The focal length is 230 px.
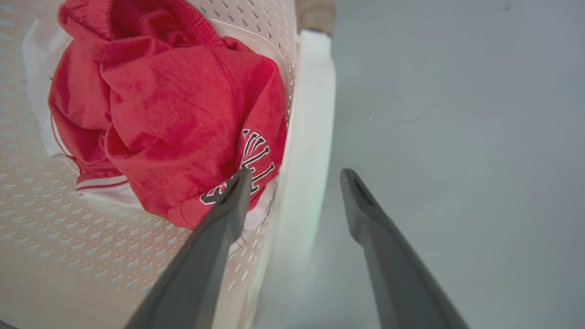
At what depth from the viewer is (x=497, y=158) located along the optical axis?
209 millimetres

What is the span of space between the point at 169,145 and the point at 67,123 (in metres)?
0.12

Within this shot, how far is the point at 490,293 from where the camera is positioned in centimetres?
23.7

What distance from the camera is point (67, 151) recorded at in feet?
0.75

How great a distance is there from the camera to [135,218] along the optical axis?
0.22 m

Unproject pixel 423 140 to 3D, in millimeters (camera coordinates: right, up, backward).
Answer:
(124, 21, -211)

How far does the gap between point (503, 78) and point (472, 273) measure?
0.20 meters

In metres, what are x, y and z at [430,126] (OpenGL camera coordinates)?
(0.129, 0.033, -0.208)

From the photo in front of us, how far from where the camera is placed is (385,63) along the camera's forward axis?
0.652ft

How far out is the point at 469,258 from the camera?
0.760 feet

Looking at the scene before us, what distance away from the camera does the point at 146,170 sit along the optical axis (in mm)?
173

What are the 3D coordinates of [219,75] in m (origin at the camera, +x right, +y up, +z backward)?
(-0.052, 0.064, -0.164)

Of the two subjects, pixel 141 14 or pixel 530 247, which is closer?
pixel 141 14

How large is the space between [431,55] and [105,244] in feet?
1.08

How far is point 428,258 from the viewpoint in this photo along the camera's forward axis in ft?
0.77

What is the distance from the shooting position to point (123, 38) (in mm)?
157

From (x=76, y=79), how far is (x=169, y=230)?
0.15 metres

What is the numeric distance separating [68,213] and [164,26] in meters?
0.20

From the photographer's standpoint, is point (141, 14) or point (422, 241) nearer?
point (141, 14)

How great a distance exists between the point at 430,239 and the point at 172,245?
0.828ft
